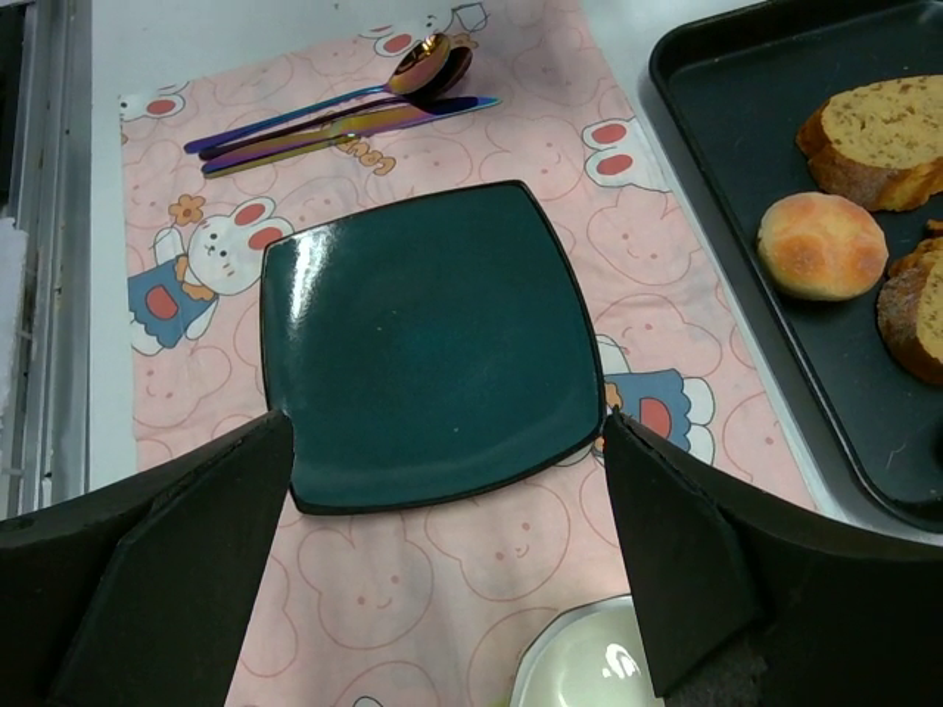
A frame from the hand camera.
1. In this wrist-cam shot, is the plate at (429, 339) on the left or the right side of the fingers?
left
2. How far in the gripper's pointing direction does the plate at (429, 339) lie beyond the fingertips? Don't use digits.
fourteen centimetres
